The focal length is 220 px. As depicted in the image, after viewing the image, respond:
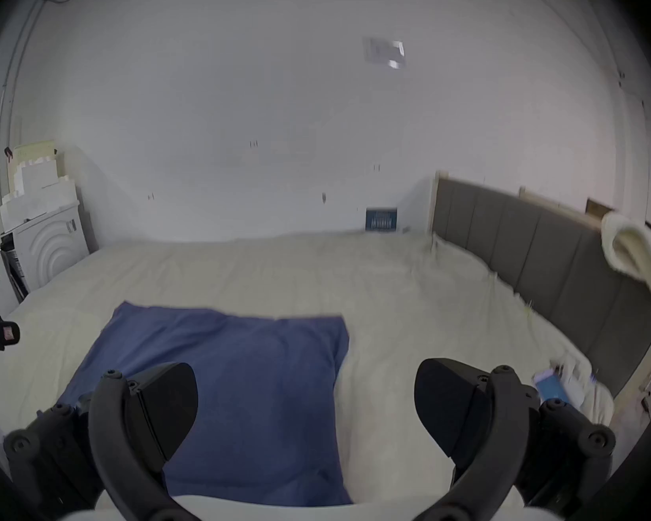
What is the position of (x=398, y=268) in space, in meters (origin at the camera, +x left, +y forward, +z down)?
(-0.254, 0.761, 0.027)

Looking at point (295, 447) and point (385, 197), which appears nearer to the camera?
point (295, 447)

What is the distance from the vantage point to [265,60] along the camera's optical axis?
77.5cm

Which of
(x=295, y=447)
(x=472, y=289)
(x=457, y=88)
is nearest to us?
(x=295, y=447)

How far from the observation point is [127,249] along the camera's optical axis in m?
0.931

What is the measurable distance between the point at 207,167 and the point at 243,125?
0.922 feet

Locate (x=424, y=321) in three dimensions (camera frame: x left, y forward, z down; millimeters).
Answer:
(-249, 517, 150)

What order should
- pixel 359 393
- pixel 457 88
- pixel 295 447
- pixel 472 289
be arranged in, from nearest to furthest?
pixel 295 447 → pixel 359 393 → pixel 472 289 → pixel 457 88

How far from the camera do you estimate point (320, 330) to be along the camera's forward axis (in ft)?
1.518

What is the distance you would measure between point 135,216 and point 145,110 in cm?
63.1

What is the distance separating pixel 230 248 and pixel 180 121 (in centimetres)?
74.1

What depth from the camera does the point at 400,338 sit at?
473mm

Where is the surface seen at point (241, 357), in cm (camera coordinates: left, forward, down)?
(16.6, 40.4, 19.5)

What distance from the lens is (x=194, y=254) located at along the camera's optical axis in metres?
0.886

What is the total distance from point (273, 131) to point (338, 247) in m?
0.636

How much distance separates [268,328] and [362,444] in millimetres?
311

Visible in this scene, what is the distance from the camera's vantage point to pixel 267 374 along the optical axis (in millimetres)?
374

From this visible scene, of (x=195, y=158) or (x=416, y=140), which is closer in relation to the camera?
(x=195, y=158)

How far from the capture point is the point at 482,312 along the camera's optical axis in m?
0.511

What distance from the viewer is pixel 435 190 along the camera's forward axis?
105.3cm

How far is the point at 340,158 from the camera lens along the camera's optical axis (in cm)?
103.5

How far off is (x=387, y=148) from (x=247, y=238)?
0.874 metres

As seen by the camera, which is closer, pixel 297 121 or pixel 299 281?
pixel 299 281
